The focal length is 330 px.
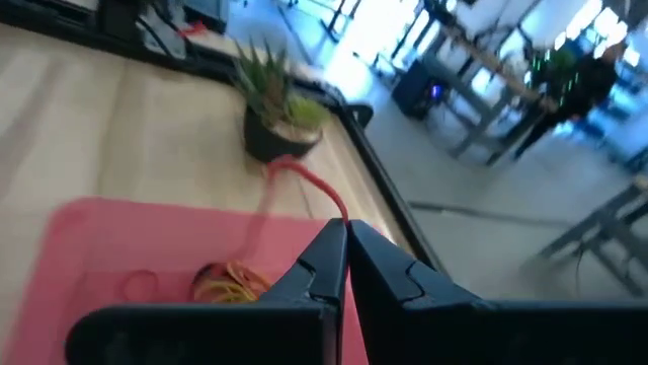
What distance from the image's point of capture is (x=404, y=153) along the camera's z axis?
2724 millimetres

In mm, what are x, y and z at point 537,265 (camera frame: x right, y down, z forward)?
(1573, 624, 2396)

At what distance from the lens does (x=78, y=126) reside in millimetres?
324

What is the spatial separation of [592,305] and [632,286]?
11.057 feet

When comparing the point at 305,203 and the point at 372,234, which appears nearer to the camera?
the point at 372,234

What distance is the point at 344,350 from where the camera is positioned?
284 millimetres

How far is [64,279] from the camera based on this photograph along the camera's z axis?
0.21m

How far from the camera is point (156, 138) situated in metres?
0.36

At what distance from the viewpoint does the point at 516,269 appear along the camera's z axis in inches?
88.06

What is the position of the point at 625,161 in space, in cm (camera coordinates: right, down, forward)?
(347.6, -20.7, 374.8)

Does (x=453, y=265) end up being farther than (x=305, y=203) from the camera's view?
Yes

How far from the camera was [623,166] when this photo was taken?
12.871 ft

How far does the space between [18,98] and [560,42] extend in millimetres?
4110

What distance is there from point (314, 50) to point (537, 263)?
271.2 centimetres

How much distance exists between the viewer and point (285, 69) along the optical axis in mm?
389

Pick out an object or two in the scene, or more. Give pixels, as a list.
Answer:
- red band (321, 186)

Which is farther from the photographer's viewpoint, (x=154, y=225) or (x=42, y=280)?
(x=154, y=225)

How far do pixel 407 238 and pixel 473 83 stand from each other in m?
3.37
